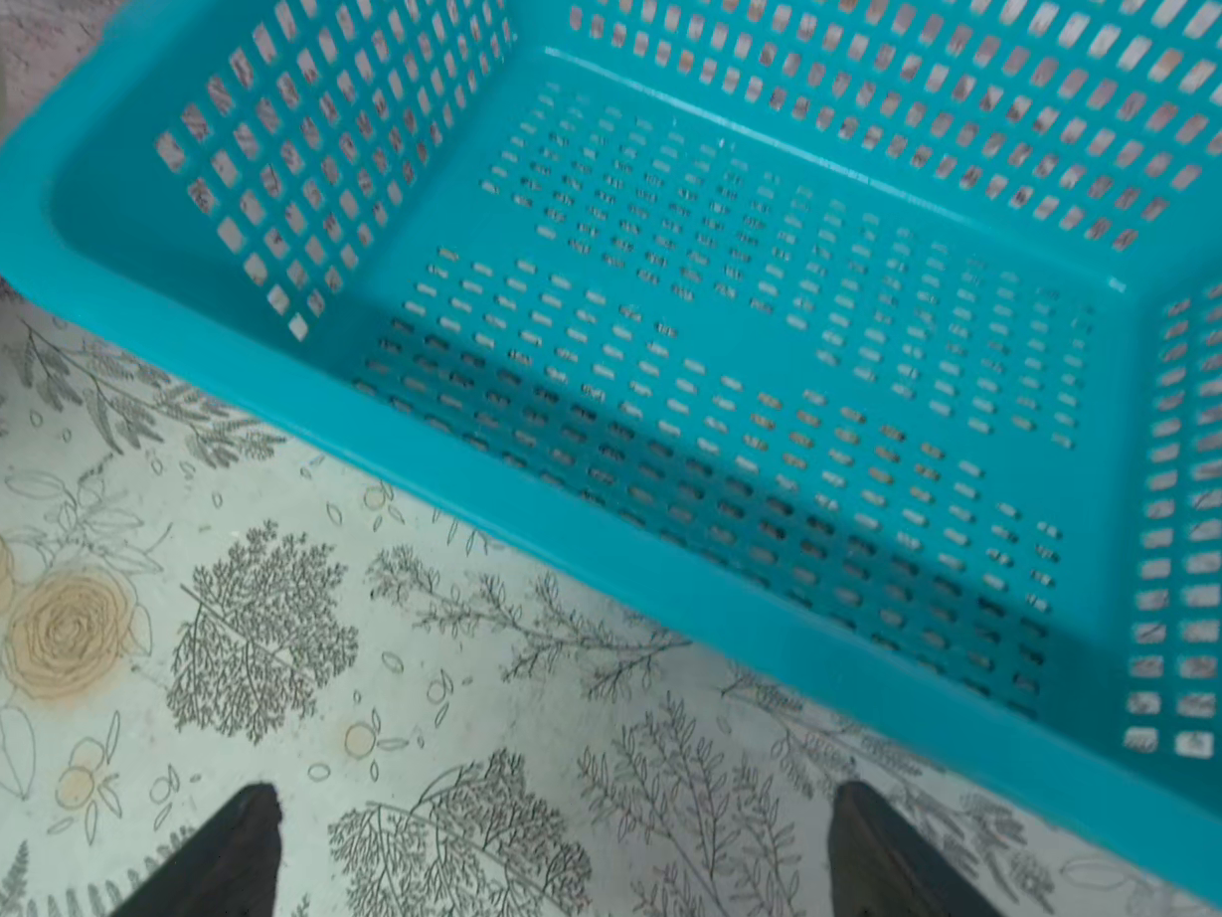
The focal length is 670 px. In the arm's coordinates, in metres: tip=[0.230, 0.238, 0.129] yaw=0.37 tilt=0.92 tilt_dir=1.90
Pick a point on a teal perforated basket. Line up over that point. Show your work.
Teal perforated basket: at (900, 250)
Where the gripper would land: (528, 806)
Error right in the image ≈ 0.157 m
Error up in the image ≈ 0.198 m
Image right, in the arm's axes = (cos(yaw), sin(yaw)) = (cos(0.37), sin(0.37)) = (0.932, 0.362)
Image up, in the arm's axes = (-sin(yaw), cos(yaw)) = (-0.362, 0.932)
Move = error right × image right + error up × image up = 0.157 × (0.932, 0.362) + 0.198 × (-0.362, 0.932) = (0.075, 0.241) m
Target = tip + move = (0.230, 0.238) + (0.075, 0.241) = (0.305, 0.479) m
Length of the move = √(0.075² + 0.241²) = 0.252 m
Lined up to begin with (within 0.02 m)? 0.252 ≥ 0.02, so no
